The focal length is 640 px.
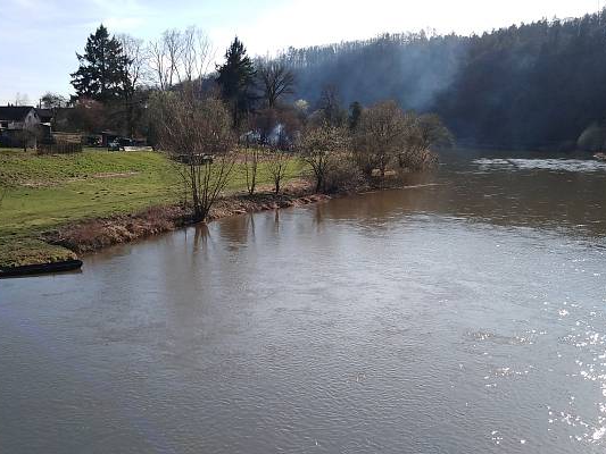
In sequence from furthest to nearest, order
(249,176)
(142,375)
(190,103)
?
(249,176)
(190,103)
(142,375)

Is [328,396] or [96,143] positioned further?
[96,143]

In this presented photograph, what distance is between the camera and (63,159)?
4356 centimetres

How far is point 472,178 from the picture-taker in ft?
183

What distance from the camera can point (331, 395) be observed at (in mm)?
13453

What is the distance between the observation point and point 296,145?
4724 centimetres

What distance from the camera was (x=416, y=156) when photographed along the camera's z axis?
56.9 meters

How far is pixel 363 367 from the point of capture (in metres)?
14.8

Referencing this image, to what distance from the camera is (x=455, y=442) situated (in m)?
11.8

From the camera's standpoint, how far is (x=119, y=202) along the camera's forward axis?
3407cm

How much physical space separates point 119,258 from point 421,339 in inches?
538

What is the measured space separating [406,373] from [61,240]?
658 inches

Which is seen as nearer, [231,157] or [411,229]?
[411,229]

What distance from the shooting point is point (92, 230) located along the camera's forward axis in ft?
88.9

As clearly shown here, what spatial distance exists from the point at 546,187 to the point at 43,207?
115 feet

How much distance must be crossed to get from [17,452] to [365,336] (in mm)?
8760

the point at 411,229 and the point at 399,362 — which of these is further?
the point at 411,229

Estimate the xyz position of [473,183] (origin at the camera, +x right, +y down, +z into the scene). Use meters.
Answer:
(13.66, -3.51, 51.99)

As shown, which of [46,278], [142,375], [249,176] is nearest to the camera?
[142,375]

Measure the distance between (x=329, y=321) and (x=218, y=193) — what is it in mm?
22899

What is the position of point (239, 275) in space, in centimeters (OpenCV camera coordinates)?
(-230, 174, 2300)

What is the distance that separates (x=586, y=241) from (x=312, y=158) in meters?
21.0

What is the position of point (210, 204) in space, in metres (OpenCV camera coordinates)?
(-5.07, -1.22, 35.00)
